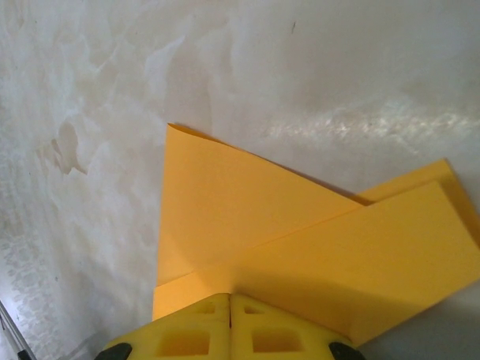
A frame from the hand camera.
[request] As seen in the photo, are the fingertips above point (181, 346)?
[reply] yes
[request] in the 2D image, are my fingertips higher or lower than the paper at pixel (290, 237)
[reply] lower
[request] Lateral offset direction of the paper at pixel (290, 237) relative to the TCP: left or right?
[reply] right
